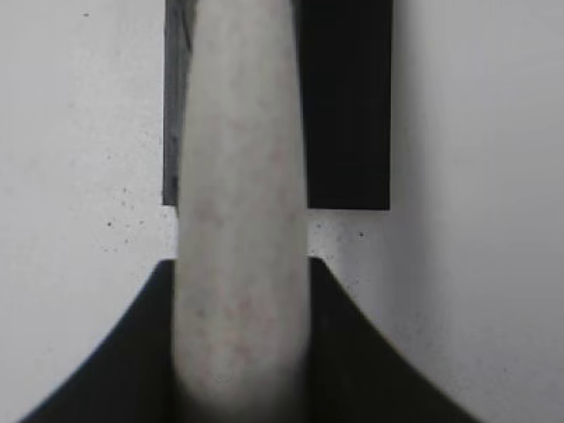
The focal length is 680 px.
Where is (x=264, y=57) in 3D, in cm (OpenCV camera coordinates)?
(-0.2, -2.1, 9.4)

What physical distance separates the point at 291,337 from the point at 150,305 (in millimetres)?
23

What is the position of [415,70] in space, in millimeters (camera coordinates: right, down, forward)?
(45, -48, 233)

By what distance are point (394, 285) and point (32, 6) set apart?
16.2 cm

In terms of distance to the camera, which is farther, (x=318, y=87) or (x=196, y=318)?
(x=318, y=87)

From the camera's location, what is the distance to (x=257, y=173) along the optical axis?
0.296 feet

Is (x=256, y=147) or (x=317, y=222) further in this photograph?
(x=317, y=222)

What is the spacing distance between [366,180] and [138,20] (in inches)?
3.86

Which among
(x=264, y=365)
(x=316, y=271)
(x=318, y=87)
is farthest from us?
(x=318, y=87)

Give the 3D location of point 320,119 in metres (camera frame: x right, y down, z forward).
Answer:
(0.013, -0.031, 0.231)

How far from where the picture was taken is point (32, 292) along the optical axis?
0.246m

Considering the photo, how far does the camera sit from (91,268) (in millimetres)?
244

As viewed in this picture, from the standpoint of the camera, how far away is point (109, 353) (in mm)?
87

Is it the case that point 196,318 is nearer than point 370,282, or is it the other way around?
point 196,318

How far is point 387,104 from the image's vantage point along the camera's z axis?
0.231 meters

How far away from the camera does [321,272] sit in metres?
0.110

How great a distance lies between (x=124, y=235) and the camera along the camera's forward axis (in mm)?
243

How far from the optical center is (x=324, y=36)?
0.752 feet

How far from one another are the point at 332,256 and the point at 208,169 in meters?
0.152

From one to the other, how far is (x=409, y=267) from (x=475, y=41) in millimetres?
79

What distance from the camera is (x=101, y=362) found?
85mm

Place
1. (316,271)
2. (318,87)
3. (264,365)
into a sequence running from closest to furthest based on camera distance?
(264,365) < (316,271) < (318,87)

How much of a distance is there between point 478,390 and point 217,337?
17.4 cm
